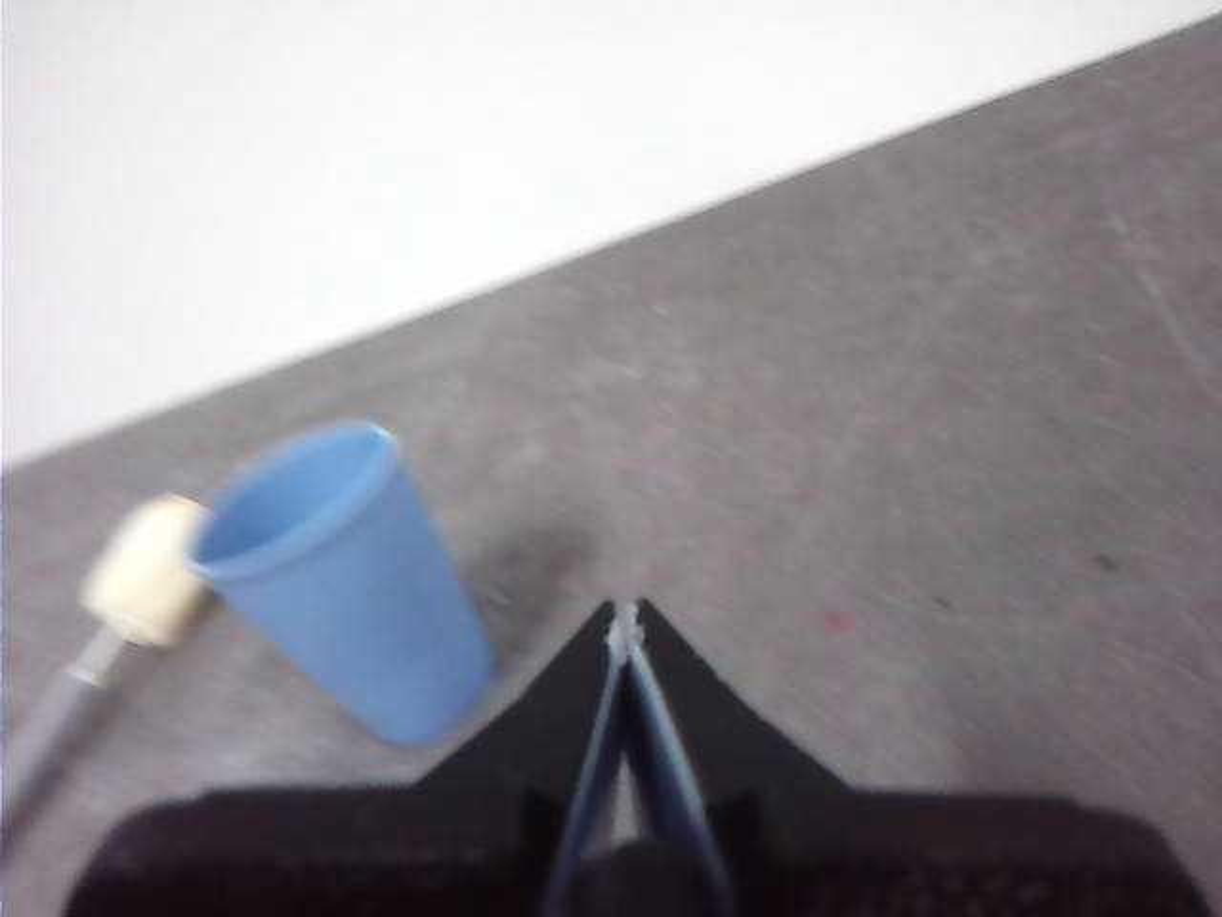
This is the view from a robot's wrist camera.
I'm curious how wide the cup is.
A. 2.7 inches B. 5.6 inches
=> A.
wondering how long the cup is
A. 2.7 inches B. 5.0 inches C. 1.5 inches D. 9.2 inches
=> B.
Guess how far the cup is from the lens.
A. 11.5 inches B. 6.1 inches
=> A.
